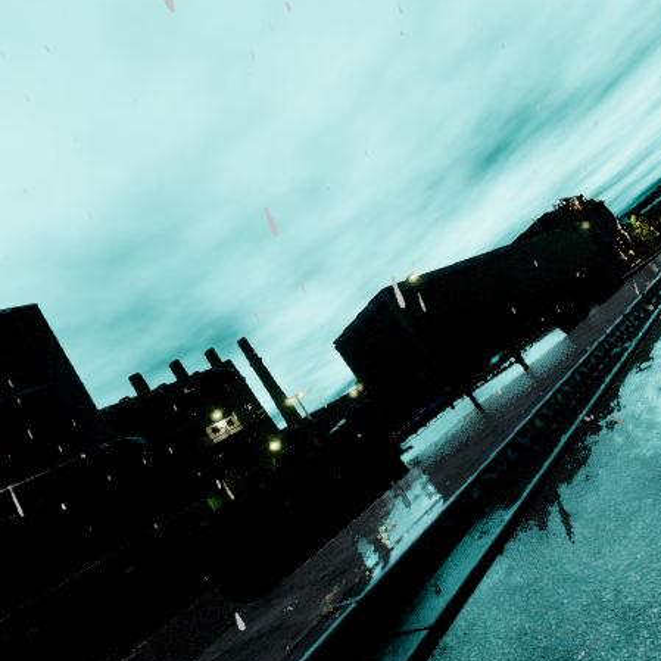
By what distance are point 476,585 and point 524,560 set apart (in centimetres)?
29

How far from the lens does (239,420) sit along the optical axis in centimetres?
4323

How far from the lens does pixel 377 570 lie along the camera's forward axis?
274cm

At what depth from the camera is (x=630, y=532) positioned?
72.5 inches

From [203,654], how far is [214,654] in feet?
1.41

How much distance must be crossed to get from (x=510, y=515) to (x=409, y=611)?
85cm

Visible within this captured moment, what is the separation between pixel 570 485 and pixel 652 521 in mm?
1026

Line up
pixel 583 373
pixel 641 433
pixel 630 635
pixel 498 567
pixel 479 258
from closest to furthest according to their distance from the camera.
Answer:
pixel 630 635, pixel 498 567, pixel 641 433, pixel 583 373, pixel 479 258

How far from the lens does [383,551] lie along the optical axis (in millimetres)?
3225

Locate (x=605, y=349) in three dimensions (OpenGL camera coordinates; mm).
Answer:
(3625, -266, -5891)

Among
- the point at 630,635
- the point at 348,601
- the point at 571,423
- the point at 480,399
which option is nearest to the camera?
the point at 630,635

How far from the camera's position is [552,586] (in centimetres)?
187

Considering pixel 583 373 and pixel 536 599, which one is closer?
pixel 536 599

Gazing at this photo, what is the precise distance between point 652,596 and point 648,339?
5066mm

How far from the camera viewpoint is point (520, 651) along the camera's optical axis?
1.62m

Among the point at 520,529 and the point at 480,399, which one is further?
the point at 480,399

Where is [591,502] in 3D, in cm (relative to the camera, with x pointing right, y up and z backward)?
(139, -92, -236)

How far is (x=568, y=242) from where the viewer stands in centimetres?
1963

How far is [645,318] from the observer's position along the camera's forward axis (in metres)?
6.74

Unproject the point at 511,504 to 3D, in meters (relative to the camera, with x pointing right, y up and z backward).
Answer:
(1.21, -1.15, -2.97)

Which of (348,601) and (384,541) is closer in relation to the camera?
(348,601)

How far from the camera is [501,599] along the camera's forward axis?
6.76 feet

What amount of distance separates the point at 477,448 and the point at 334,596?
229 centimetres
